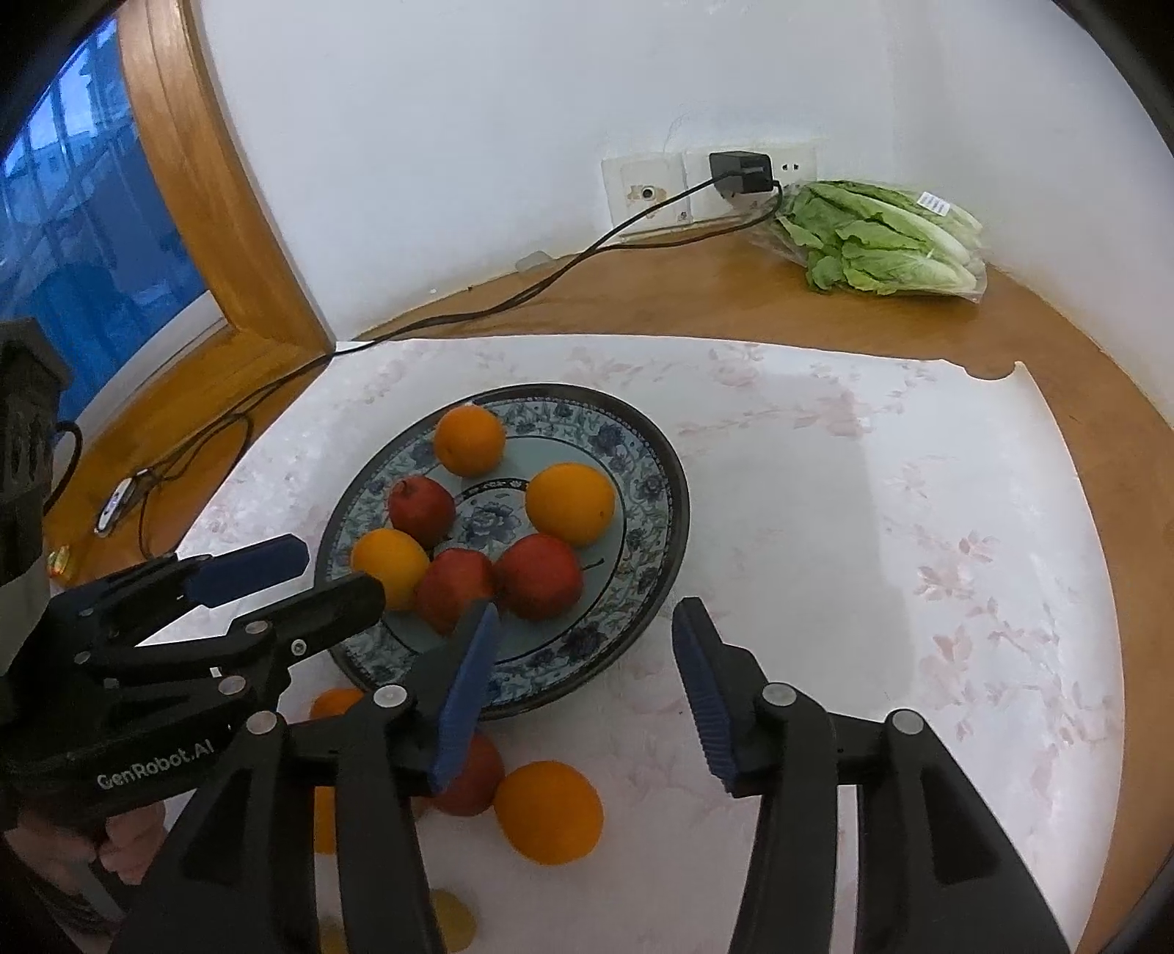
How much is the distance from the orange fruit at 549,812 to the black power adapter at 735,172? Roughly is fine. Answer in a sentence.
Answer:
From the orange fruit at 549,812 to the black power adapter at 735,172 it is 0.48 m.
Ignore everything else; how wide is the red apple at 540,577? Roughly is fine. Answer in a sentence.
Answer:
The red apple at 540,577 is approximately 0.03 m in width.
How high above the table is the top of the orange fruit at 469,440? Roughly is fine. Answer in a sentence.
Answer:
Measured up from the table, the highest point of the orange fruit at 469,440 is at 0.04 m.
